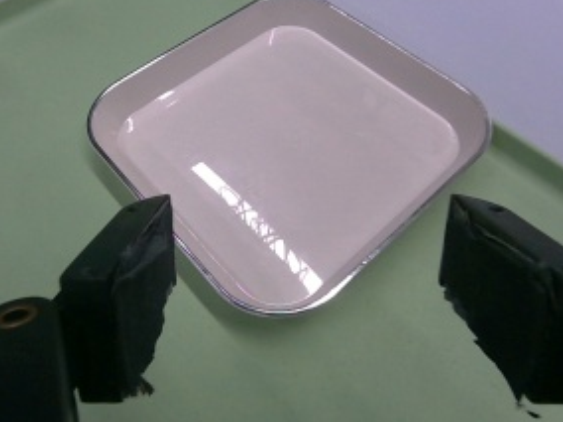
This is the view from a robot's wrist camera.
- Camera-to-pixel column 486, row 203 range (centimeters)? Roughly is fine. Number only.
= 9
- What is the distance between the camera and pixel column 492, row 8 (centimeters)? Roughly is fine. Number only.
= 27
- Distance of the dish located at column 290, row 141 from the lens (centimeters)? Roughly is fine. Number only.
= 22
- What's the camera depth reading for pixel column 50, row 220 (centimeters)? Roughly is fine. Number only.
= 20
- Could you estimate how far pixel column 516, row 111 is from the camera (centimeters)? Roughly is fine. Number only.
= 23
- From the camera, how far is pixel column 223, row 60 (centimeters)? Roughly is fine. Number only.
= 24
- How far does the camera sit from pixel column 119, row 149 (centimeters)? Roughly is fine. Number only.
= 22
